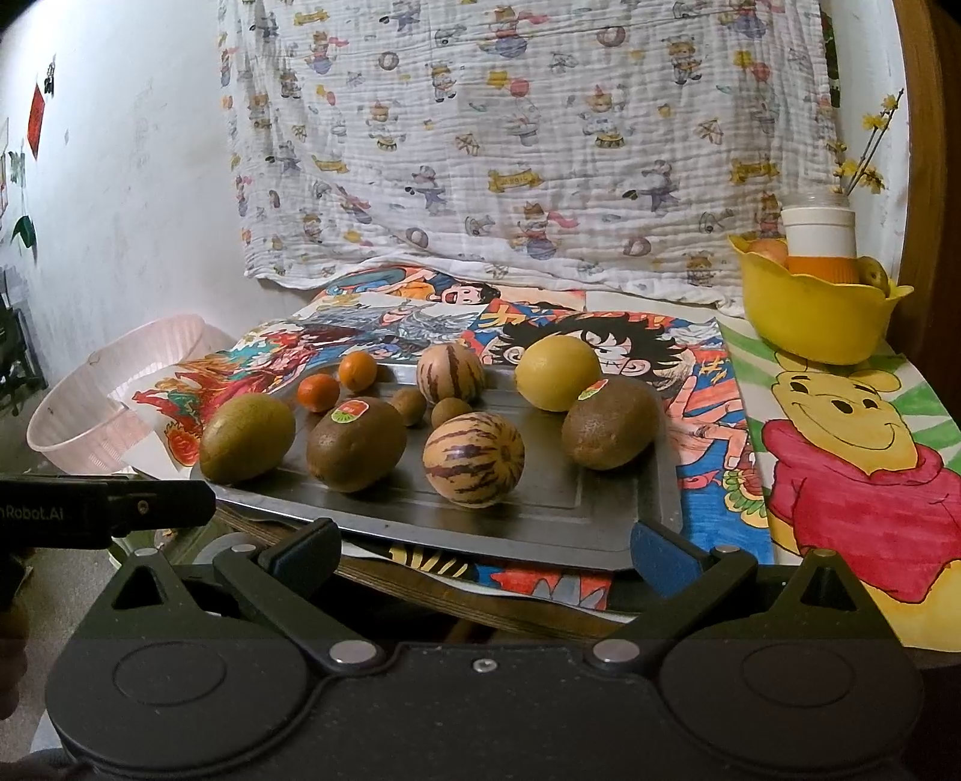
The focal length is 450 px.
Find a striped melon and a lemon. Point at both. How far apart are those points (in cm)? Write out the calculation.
Striped melon: at (474, 459), depth ≈ 21.5 cm
Lemon: at (557, 373), depth ≈ 30.9 cm
Gap in the image plane ≈ 7.4 cm
Depth gap = 30.9 − 21.5 = 9.4 cm
Total distance = √(gap in the image plane² + depth gap²) = √(7.4² + 9.4²) = 12.0 cm
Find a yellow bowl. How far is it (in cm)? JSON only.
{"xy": [810, 318], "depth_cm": 33.6}
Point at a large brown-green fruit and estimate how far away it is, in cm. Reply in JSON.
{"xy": [246, 438], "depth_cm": 24.8}
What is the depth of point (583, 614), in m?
0.179
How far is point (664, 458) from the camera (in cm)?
24.8
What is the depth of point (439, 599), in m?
0.200
